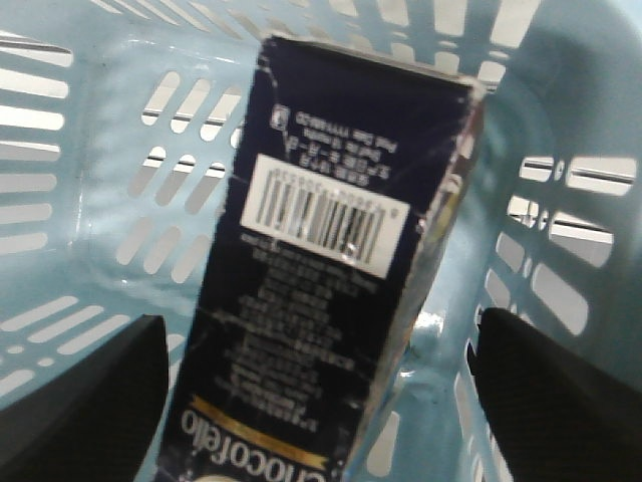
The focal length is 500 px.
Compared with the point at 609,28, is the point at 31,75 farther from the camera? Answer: Yep.
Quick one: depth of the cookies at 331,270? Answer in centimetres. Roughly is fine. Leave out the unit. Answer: 10
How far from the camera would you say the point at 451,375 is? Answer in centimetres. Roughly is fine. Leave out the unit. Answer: 25
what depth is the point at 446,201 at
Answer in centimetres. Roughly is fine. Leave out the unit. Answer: 10
